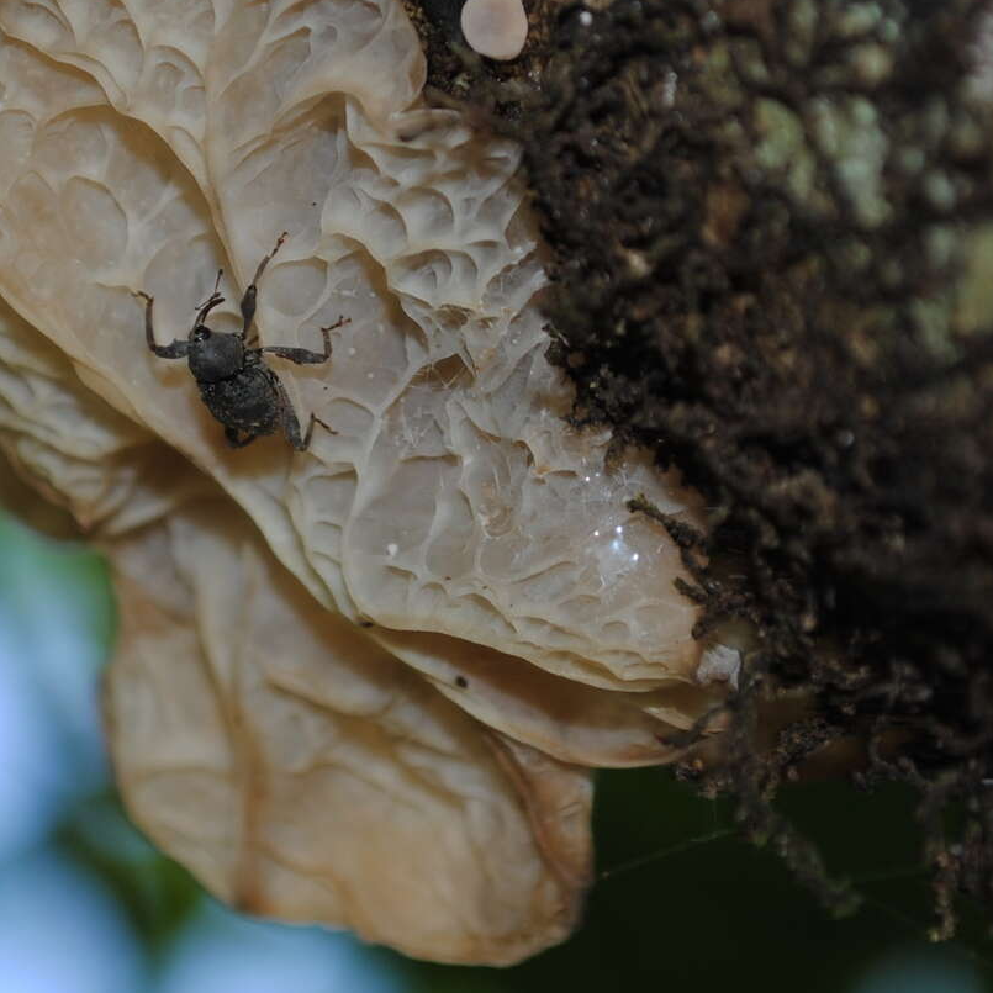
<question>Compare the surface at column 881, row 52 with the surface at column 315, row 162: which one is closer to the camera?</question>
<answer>The surface at column 881, row 52, by the look of it.</answer>
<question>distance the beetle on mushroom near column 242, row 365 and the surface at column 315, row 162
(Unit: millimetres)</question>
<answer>It comes to 11 mm.</answer>
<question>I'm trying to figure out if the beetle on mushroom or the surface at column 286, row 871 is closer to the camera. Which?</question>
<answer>Going with the beetle on mushroom.</answer>
